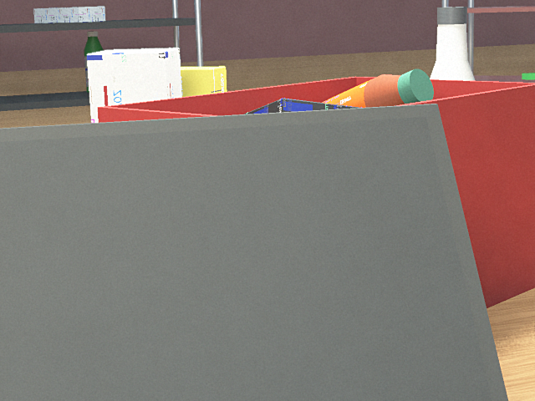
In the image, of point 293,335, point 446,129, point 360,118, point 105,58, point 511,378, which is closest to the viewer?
point 293,335

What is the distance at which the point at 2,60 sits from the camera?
4.075 m

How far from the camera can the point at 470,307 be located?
1.744 feet

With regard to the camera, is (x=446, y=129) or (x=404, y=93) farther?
(x=404, y=93)

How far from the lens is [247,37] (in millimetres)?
4394

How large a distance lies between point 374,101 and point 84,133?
1.137ft

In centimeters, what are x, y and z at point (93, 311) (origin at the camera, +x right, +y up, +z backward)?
(-8.7, -5.5, -49.9)

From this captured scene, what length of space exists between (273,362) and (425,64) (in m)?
3.246

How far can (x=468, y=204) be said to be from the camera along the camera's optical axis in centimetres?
75.2

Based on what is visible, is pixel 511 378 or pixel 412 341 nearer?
pixel 412 341

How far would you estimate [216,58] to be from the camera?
436.5 centimetres

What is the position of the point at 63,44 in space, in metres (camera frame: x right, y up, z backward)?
(-0.846, 0.645, -4.142)

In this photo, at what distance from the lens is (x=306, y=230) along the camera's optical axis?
535 millimetres

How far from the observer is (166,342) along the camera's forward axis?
498 mm

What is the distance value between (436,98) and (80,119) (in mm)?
1456

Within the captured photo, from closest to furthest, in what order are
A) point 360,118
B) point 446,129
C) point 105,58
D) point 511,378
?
1. point 360,118
2. point 511,378
3. point 446,129
4. point 105,58

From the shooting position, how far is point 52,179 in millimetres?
524

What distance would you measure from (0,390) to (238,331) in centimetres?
11.9

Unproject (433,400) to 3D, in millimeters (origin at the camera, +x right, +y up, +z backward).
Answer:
(84, -102, -508)

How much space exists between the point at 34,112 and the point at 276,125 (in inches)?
76.99

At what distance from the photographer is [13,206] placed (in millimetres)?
515

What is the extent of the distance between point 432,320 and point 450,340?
0.014 m
